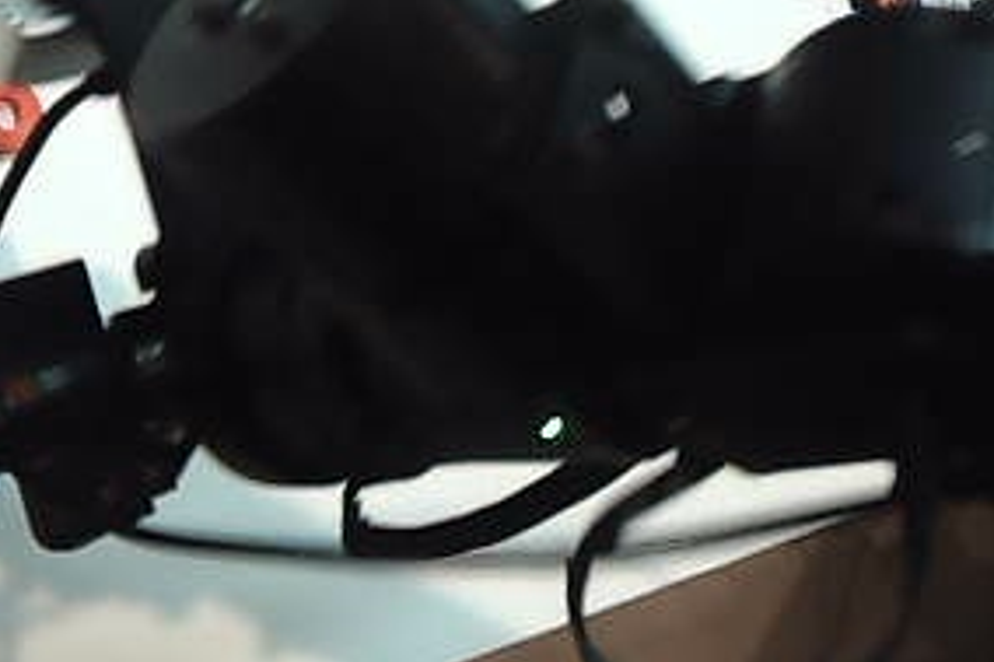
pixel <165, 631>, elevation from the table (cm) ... 0
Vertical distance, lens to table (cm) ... 45
